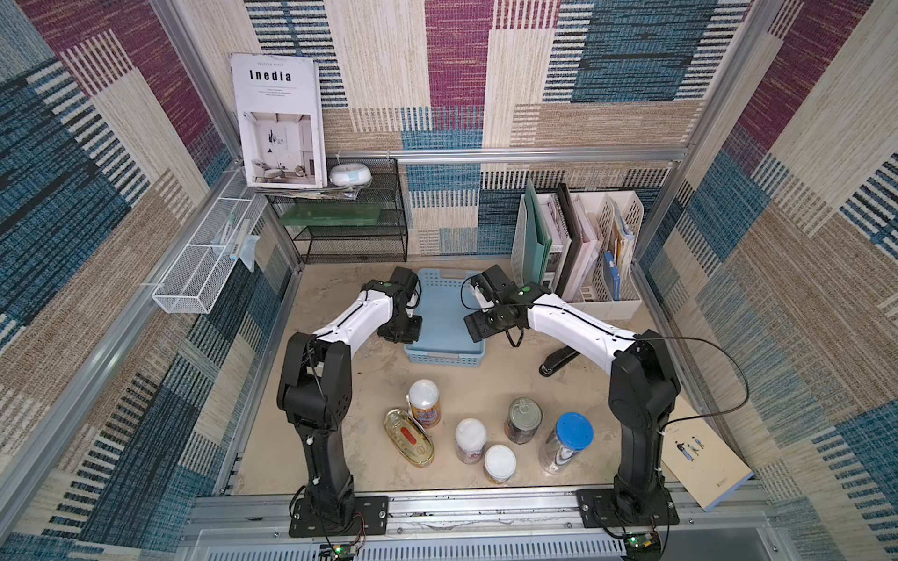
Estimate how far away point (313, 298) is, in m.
1.141
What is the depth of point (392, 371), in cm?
97.2
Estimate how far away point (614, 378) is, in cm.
50.6
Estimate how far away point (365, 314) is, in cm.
61.5
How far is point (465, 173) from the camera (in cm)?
102.9
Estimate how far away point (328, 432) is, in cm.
53.4
